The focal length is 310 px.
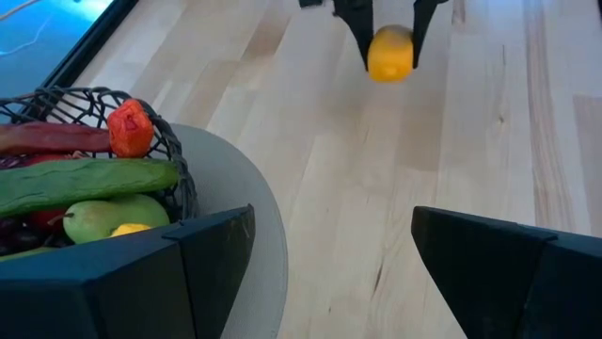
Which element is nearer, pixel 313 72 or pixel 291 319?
pixel 291 319

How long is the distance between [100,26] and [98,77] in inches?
4.00

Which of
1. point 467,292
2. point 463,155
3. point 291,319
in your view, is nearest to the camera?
point 467,292

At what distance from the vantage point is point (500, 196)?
1.011 feet

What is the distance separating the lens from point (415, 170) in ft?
1.087

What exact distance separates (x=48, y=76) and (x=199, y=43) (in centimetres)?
22.4

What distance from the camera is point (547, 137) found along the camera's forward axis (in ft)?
1.097

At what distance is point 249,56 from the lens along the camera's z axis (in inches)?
17.47

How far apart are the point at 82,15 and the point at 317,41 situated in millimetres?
411

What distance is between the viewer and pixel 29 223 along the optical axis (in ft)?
0.859

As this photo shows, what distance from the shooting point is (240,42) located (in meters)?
0.461

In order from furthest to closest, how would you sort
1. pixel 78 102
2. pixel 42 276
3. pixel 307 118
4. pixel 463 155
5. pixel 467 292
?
pixel 78 102 > pixel 307 118 > pixel 463 155 > pixel 467 292 > pixel 42 276

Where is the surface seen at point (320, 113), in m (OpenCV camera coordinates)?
(0.021, -0.073, 0.382)

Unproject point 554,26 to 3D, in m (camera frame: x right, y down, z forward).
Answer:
(0.347, -0.201, 0.417)

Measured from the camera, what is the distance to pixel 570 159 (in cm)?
32.0

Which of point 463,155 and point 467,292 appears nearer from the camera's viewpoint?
point 467,292

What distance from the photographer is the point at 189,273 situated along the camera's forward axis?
6.6 cm

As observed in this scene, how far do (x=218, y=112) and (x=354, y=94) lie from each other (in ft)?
0.582

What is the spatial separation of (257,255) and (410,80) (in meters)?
0.288

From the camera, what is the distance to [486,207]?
304 millimetres

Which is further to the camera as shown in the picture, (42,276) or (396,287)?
(396,287)

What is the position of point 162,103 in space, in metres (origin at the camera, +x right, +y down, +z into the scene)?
(-0.194, -0.095, 0.417)

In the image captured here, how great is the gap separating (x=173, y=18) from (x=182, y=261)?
55.6cm
